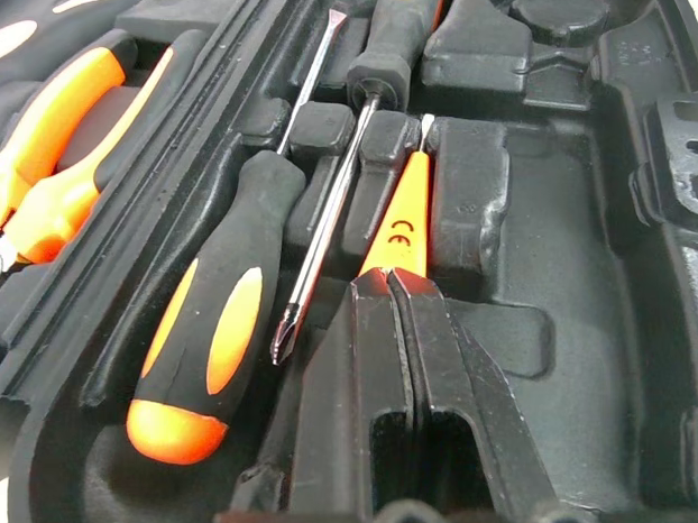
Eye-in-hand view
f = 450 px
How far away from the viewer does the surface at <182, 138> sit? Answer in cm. Roughly 12.5 cm
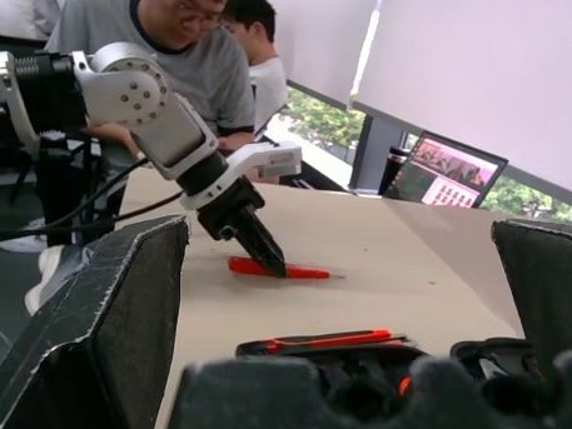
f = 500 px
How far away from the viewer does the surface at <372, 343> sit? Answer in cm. Roughly 37.4 cm
